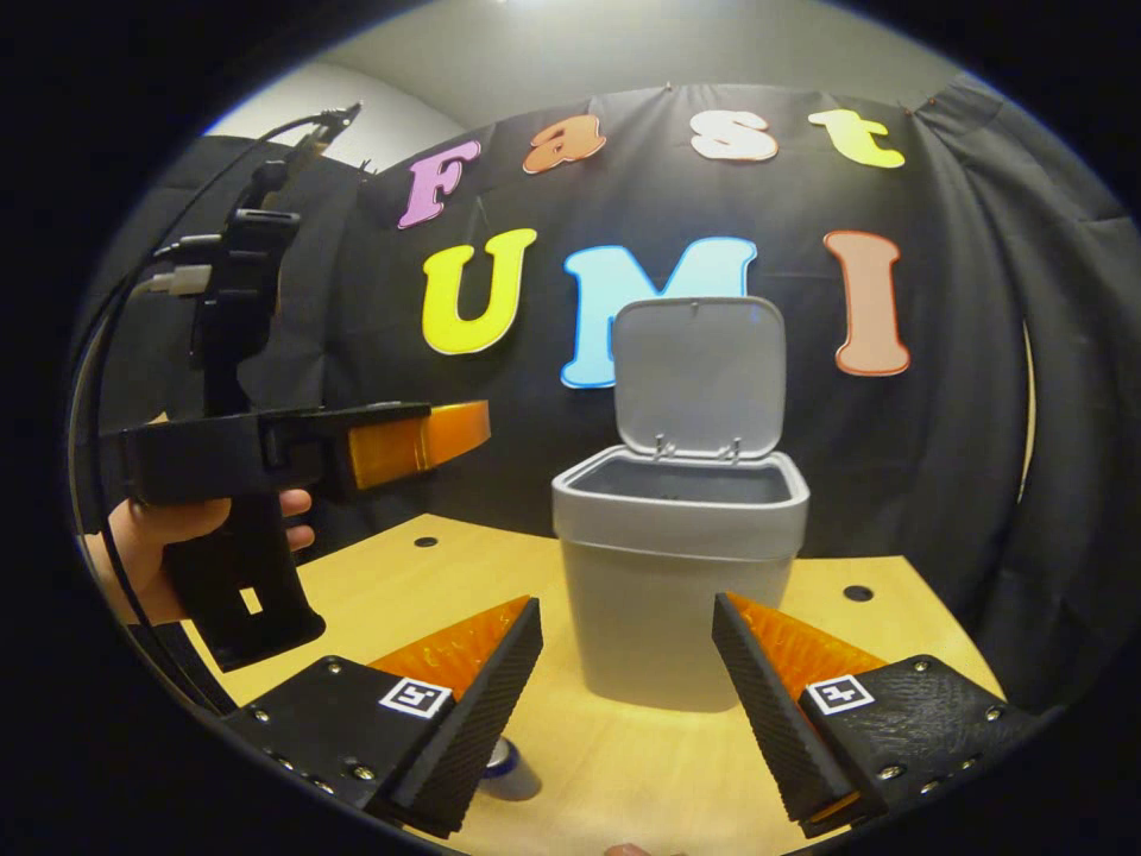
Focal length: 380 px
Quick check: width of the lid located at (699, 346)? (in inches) Approximately 7.4 in
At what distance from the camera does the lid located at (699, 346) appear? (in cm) Approximately 38.9 cm
